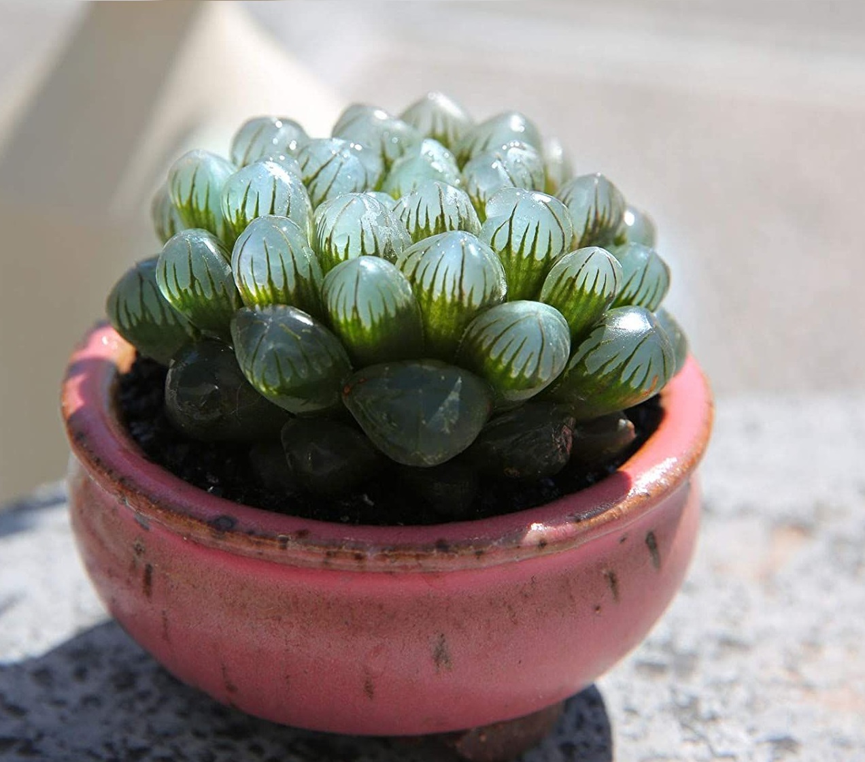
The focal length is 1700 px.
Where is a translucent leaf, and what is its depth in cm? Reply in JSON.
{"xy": [418, 410], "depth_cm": 19.9}
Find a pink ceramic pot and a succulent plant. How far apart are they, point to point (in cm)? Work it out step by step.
Pink ceramic pot: pixel (380, 581), depth ≈ 20.3 cm
Succulent plant: pixel (400, 305), depth ≈ 20.1 cm
Difference in the image plane ≈ 3.3 cm
Depth difference = 20.3 - 20.1 = 0.2 cm
Distance = √(difference in the image plane² + depth difference²) = √(3.3² + 0.2²) = 3.3 cm
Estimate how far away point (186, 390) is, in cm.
21.3
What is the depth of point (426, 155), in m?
0.222
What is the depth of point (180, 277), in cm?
20.8
